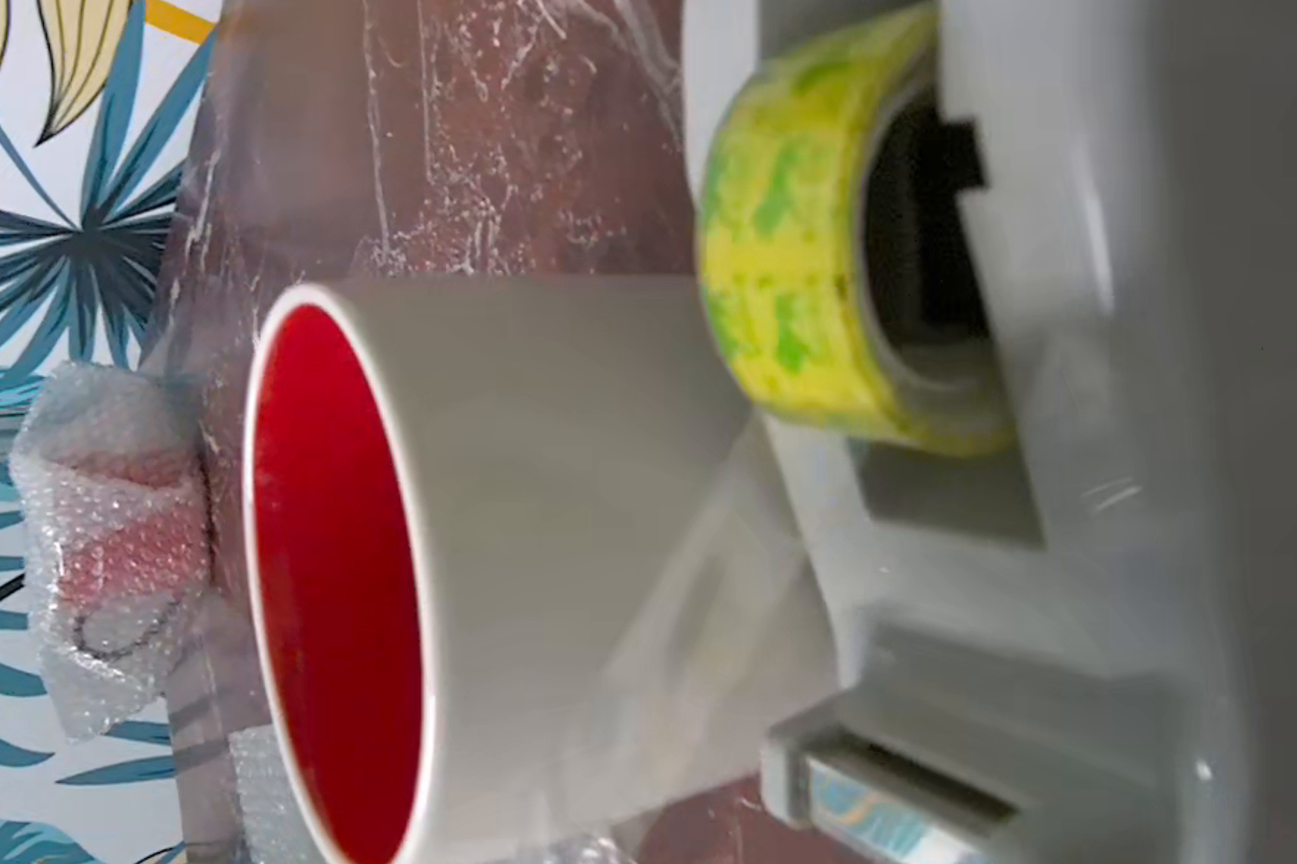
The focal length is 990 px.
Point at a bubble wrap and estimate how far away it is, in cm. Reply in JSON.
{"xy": [106, 445], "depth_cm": 59.6}
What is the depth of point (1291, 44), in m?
0.081
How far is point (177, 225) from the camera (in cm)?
63.5
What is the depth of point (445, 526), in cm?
11.4
